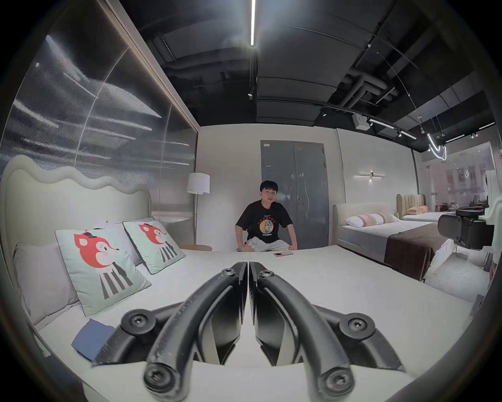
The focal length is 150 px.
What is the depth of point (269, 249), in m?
1.554
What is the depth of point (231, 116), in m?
2.992
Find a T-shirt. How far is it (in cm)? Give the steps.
Position in the image: (262, 222)
Opposite edges: (248, 239), (279, 203)
Size in pixels = sqrt((279 - 248)^2 + (239 - 203)^2) = 48 px
Real size ≈ 55.8 cm
Distance = focal length * real size / size in pixels = 150 * 55.8 / 48 = 174.4 cm
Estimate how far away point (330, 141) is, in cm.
299.9
